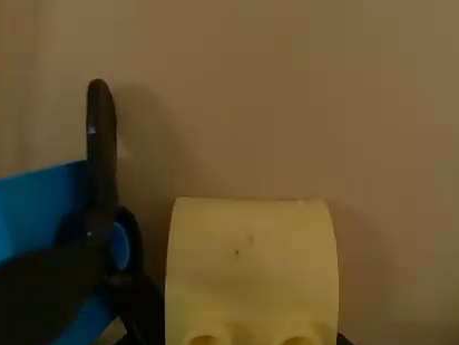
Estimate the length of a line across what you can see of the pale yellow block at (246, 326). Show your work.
Actual size ≈ 3.1 cm
Edges: (166, 326), (335, 328)
Apparent size = √((335 - 166)² + (328 - 326)²) = 169 px
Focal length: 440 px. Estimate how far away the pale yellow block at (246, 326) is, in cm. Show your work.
Depth = focal length × actual size / apparent size = 440 × 3.1 / 169 = 8.1 cm
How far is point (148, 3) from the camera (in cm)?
9.1
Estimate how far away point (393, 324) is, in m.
0.101
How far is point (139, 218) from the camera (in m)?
0.097
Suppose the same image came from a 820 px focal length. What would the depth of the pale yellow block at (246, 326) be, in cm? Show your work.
Depth = focal length × actual size / apparent size = 820 × 3.1 / 169 = 15.0 cm
